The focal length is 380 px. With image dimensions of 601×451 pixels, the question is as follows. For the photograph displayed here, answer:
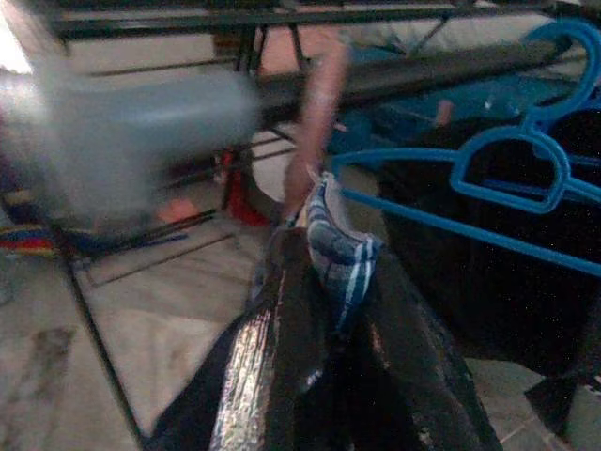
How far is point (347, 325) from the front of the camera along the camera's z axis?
0.219 feet

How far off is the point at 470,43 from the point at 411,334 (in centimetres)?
86.8

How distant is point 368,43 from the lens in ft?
3.245

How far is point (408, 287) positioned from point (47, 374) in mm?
1081

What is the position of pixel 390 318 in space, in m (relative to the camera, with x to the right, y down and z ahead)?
(0.014, 0.015, 0.062)

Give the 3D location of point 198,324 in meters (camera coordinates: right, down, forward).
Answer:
(-0.277, 0.262, 1.006)

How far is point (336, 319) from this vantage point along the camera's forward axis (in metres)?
0.067

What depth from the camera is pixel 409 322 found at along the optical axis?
6.2cm

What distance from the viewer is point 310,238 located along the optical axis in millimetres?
74

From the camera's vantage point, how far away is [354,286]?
0.066 m

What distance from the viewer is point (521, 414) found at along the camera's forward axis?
871 mm

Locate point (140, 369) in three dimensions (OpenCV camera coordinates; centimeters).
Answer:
(-38.6, 34.2, 89.8)

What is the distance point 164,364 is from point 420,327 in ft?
3.186

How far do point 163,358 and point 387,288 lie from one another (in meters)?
0.977

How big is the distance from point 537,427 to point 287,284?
3.412ft

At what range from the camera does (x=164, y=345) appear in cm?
95.2

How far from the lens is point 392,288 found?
66mm
